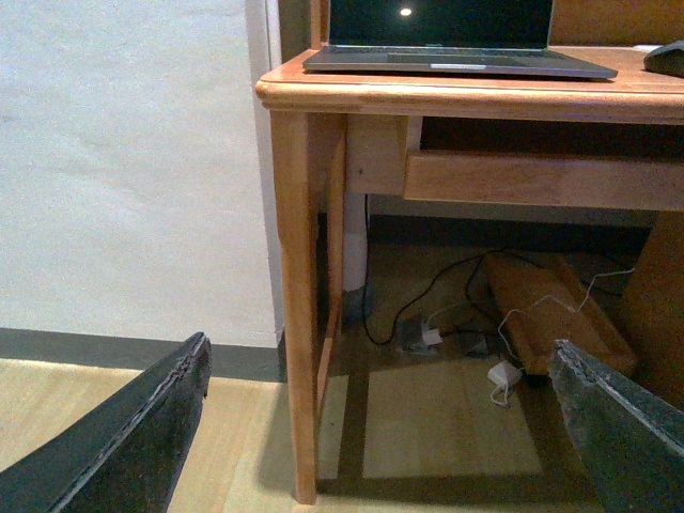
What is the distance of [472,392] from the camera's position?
3.208 feet

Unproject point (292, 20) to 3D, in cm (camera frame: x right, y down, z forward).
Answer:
(-8.7, -42.8, 75.0)

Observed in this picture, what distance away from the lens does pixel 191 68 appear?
65.9 cm

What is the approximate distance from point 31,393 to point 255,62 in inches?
34.81

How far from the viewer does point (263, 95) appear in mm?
376

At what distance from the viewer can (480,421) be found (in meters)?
0.91

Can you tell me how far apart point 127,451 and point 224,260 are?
0.80 meters

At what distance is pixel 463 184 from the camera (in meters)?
0.40

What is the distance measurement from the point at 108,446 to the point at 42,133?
859 mm

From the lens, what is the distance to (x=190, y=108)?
0.69 m

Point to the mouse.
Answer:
(668, 59)

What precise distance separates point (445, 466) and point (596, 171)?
0.65 m

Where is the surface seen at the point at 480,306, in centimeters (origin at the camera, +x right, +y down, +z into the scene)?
(40.6, 12.7, 124.7)

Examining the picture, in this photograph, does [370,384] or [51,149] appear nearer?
[51,149]

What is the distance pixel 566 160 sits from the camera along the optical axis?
0.38 meters

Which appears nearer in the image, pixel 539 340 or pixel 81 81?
pixel 81 81

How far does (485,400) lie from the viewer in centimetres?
95.7

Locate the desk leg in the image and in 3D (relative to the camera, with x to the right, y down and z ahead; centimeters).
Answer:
(296, 300), at (-5.5, 4.7, 52.6)

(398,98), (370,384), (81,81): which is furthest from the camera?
(370,384)
